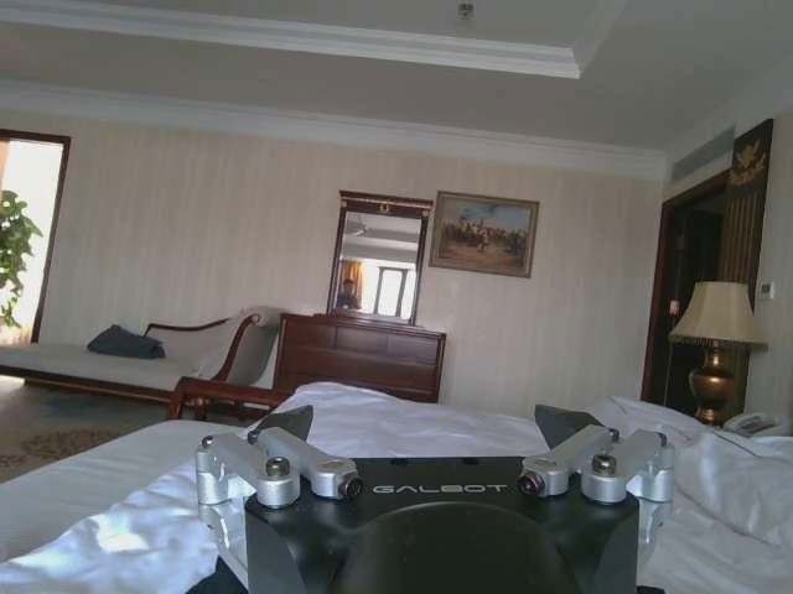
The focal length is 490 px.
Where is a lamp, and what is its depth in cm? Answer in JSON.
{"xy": [720, 322], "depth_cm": 227.4}
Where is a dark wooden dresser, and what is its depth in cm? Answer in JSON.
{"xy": [394, 359], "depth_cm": 322.1}
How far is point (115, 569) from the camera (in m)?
0.500
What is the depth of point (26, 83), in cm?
382.1
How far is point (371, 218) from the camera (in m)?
3.666
